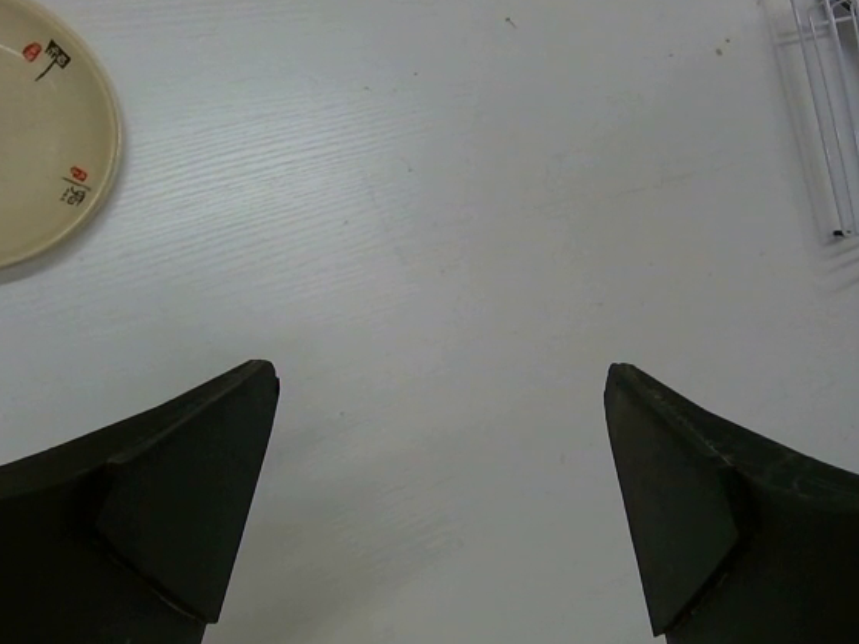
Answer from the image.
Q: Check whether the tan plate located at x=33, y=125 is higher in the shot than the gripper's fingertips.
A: Yes
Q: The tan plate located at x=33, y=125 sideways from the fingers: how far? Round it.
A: 23 centimeters to the left
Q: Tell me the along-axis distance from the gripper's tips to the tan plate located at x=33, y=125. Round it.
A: Approx. 20 centimeters
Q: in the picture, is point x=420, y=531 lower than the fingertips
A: Yes
